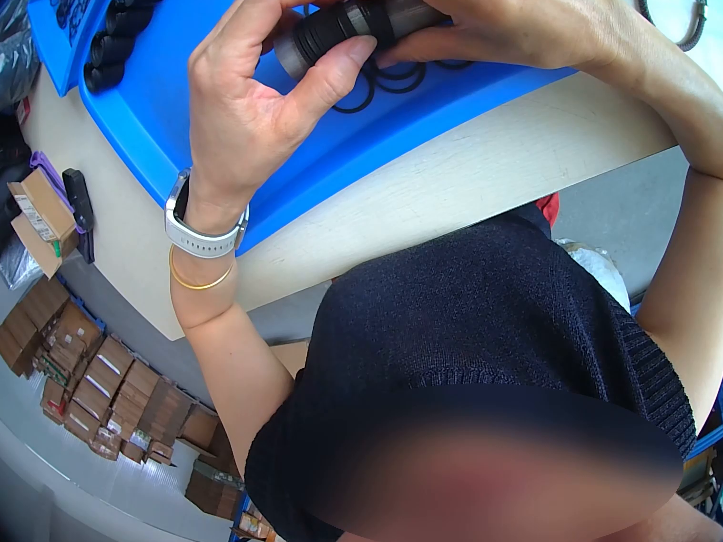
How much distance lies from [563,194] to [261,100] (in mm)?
1105

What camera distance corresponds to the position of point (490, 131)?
0.176 metres

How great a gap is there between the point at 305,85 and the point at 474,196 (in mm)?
158

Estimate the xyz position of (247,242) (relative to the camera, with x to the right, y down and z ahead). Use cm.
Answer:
(-10.3, -2.5, 24.9)

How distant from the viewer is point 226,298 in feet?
0.946

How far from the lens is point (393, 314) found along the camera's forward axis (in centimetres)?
21.0

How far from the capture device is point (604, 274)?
0.822 meters

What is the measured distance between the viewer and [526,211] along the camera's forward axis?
0.338 m

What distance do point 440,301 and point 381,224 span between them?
8.7cm

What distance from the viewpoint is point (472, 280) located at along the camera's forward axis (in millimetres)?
197

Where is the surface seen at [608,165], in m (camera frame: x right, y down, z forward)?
(0.199, -0.083, 0.160)

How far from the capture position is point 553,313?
148mm

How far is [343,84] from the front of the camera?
10.8cm

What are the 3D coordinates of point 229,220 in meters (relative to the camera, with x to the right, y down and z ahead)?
(-0.083, -0.031, 0.169)

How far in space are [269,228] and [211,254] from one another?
5.9 centimetres

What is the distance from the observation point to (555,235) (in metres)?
0.956

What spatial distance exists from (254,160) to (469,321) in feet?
0.531
